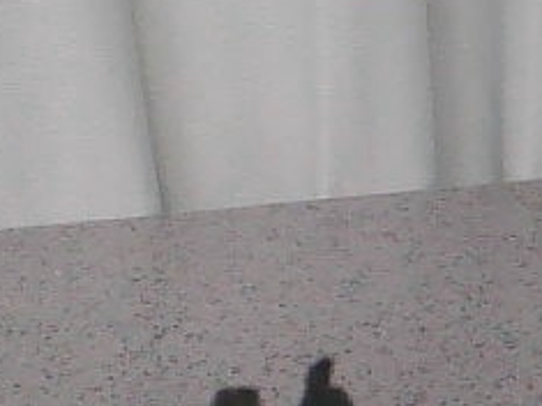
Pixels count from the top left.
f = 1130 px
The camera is 288 mm above the tabletop.
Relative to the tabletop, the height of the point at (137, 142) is 41 mm.
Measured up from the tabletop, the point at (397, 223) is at 0 mm.
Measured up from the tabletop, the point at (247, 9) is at 106 mm.
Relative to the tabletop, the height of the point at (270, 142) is 29 mm.
